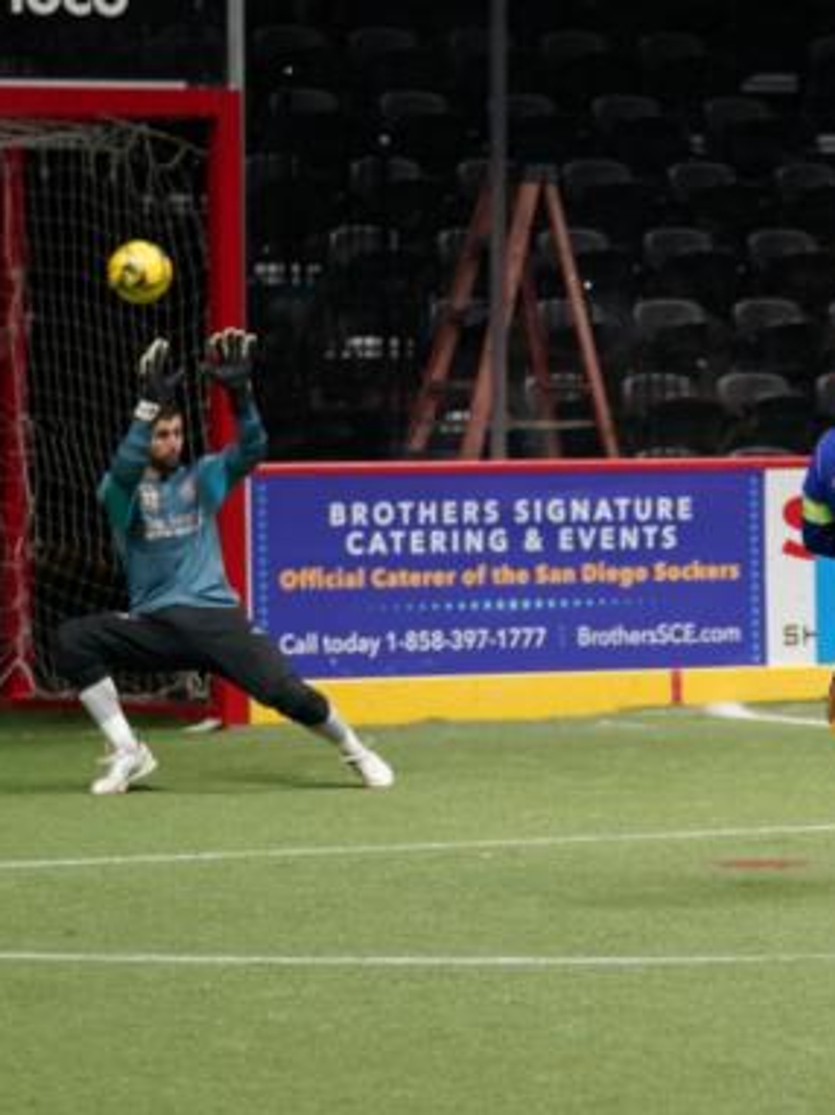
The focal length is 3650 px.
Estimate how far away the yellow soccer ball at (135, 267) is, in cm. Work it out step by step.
Edge pixels: (105, 272), (174, 272)
Real size ~ 28.4 cm
Size in pixels = 174 - 105 = 69 px
Depth = focal length * real size / size in pixels = 3650 * 28.4 / 69 = 1502.3 cm
